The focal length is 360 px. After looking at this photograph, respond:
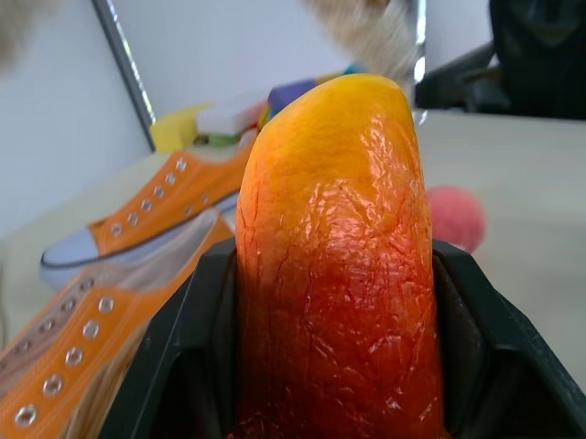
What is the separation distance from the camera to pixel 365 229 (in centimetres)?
6.8

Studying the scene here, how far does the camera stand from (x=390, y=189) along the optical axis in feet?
0.24

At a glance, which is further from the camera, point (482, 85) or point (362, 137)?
point (482, 85)

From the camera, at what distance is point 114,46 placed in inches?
32.54

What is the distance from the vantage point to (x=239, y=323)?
0.07 metres

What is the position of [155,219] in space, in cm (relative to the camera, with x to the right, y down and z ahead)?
(-13.6, -0.1, 36.0)

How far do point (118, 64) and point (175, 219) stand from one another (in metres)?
0.66

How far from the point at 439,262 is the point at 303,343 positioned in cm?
3.5

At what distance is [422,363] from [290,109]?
60 mm

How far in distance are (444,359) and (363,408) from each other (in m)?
0.02

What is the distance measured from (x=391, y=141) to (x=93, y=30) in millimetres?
940

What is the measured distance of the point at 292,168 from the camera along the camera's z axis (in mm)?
74

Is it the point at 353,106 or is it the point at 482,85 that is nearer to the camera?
the point at 353,106

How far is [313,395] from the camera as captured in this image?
0.207 ft

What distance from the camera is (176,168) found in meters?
0.38

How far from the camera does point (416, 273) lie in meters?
0.07

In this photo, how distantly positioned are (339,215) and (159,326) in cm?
3.8

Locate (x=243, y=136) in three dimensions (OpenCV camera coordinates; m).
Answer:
(-0.086, -0.147, 0.635)

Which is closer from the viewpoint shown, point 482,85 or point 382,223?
point 382,223

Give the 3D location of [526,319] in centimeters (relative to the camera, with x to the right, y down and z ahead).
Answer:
(4.1, 1.7, 6.2)

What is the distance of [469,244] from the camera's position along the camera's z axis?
0.986 feet
